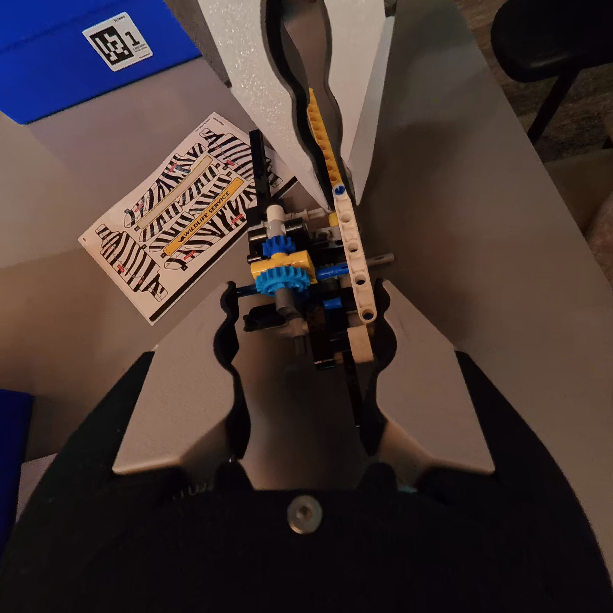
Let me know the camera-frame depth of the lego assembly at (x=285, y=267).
approx. 11.6 cm
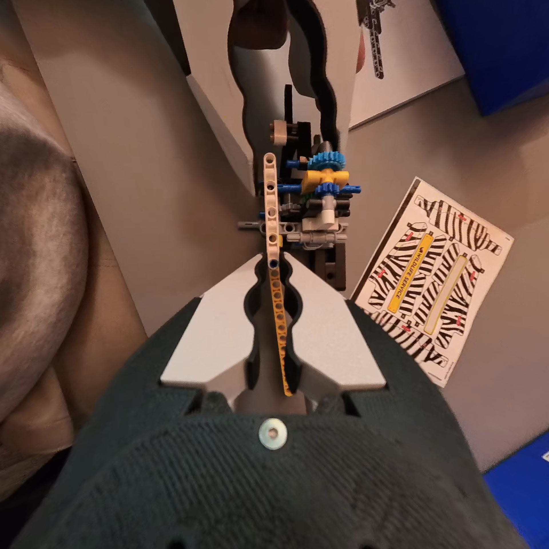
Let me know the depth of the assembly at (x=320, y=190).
approx. 13.3 cm
